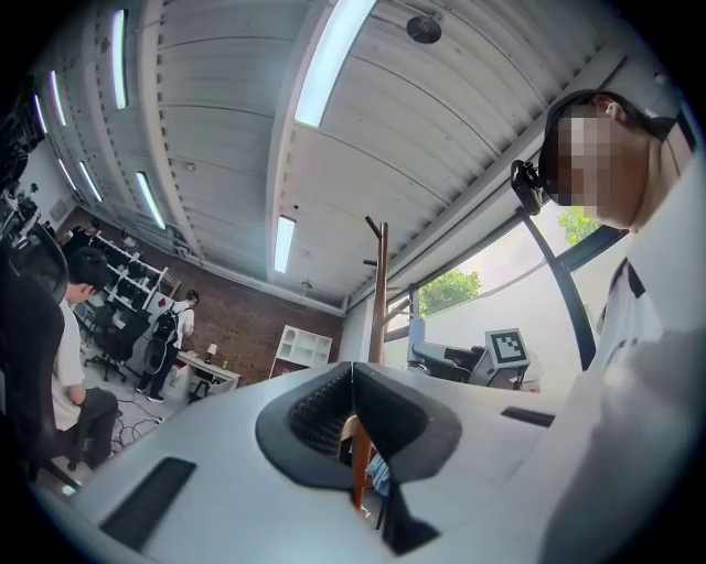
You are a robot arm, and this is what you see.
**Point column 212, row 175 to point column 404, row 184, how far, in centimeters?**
244.2

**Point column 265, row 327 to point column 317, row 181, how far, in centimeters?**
297.2

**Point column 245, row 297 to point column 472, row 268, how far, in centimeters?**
406.3

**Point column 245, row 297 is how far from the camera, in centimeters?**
327.5

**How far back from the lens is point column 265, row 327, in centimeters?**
321.8

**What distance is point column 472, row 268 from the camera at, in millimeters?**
1656

